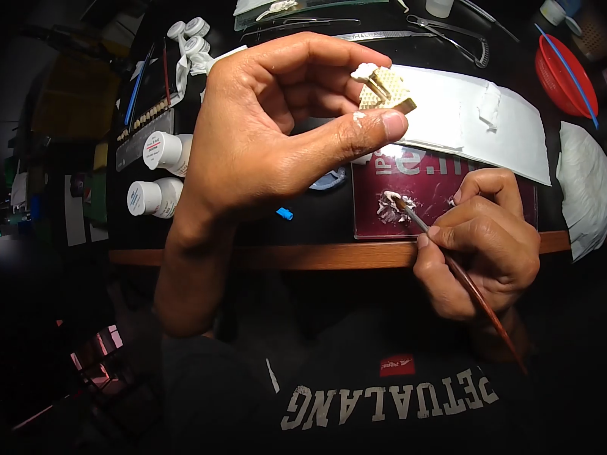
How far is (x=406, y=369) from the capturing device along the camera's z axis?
0.241 metres

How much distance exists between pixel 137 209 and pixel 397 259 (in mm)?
261

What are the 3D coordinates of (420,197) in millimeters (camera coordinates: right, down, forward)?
(98, -26, 178)

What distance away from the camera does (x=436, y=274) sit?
13.1 centimetres

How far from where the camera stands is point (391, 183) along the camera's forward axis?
185mm

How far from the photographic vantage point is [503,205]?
11.6cm

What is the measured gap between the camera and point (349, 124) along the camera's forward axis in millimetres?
91

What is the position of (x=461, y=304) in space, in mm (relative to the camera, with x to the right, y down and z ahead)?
(106, 51, 124)

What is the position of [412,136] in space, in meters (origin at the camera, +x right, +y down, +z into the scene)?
(0.090, -0.077, 0.168)

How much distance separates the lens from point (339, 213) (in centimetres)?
20.7

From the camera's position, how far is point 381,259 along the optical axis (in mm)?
198

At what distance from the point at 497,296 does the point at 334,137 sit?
5.41 inches

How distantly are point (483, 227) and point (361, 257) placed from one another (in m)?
0.115

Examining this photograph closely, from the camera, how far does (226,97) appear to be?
0.091m

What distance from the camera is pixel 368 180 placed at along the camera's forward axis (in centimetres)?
19.4
